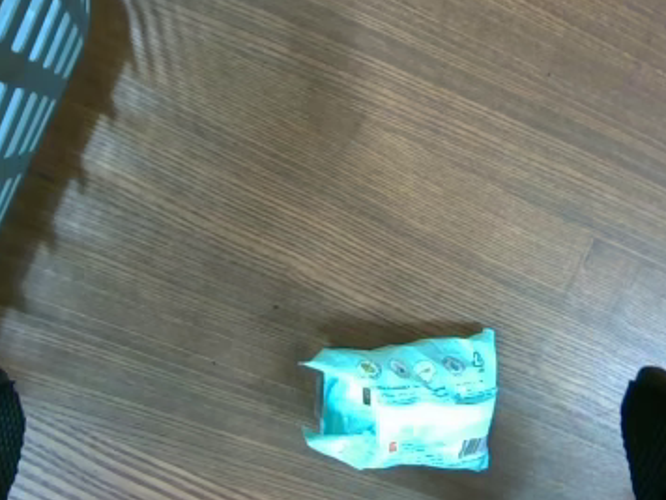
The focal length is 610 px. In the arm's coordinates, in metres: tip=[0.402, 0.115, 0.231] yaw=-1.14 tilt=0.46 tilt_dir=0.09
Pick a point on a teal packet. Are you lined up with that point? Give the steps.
Teal packet: pixel (408, 394)
Spot straight below the gripper: (252, 237)
Gap right in the image ≈ 0.080 m
Gap up in the image ≈ -0.079 m
Image right, in the arm's axes = (cos(yaw), sin(yaw)) = (cos(-1.14), sin(-1.14)) = (0.418, -0.909)
Image up, in the arm's axes = (-sin(yaw), cos(yaw)) = (0.909, 0.418)
Move = gap right · image right + gap up · image up = 0.080 · (0.418, -0.909) + (-0.079) · (0.909, 0.418) = (-0.038, -0.106) m
Target = tip + move = (0.402, 0.115) + (-0.038, -0.106) = (0.364, 0.009) m
Distance to move = √((-0.038)² + (-0.106)²) = 0.113 m
Lined up (within 0.02 m)? 0.113 ≥ 0.02, so no
